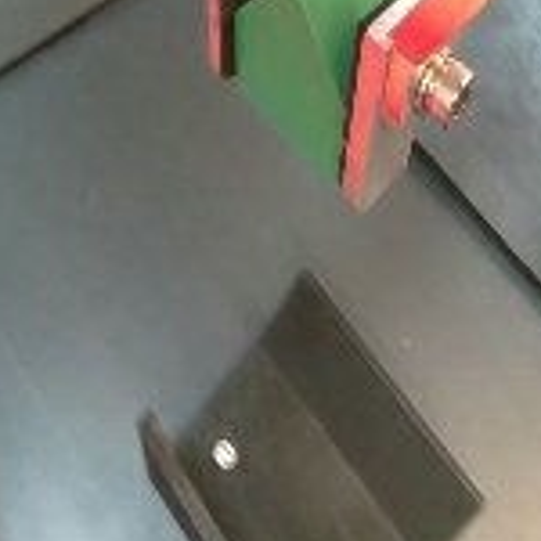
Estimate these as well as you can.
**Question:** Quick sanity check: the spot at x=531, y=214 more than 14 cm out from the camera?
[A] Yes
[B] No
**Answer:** A

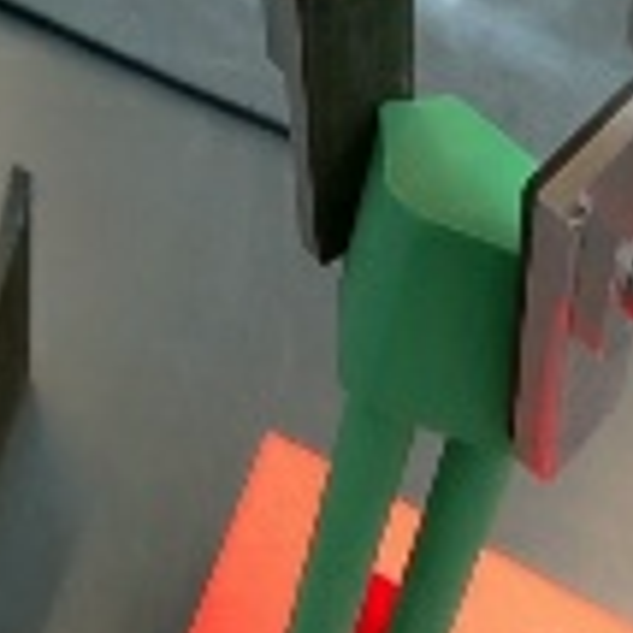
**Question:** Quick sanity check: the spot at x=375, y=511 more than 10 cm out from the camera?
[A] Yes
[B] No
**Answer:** A

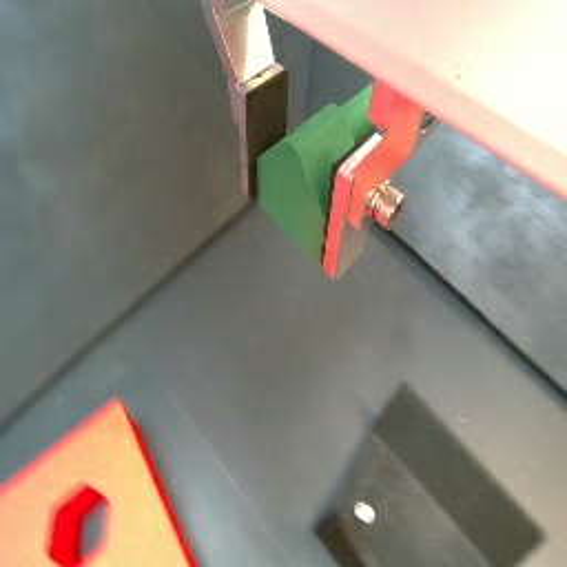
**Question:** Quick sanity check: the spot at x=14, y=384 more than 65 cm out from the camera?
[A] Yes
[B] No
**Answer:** B

